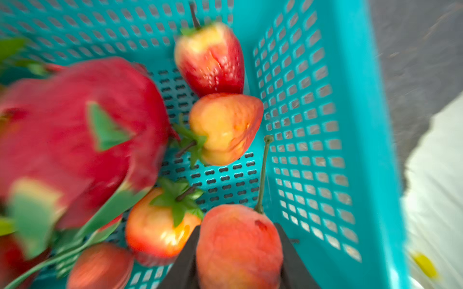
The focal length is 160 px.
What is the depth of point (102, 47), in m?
0.151
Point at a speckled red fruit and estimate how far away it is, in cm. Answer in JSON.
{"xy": [238, 249], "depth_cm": 6.2}
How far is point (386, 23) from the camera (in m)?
0.205
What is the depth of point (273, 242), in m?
0.069
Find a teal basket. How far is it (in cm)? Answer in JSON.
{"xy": [333, 187], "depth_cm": 10.5}
